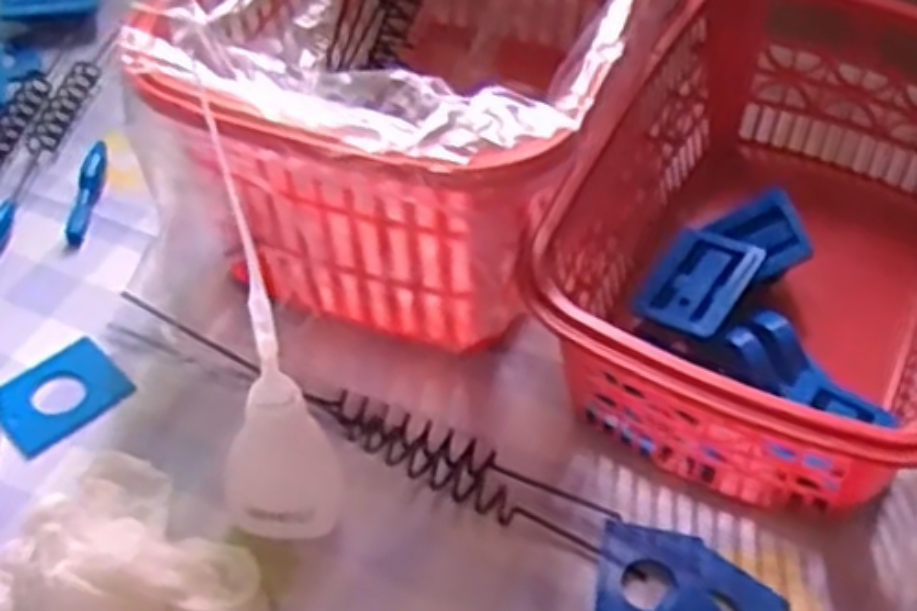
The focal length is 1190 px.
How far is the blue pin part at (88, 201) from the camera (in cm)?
48.2
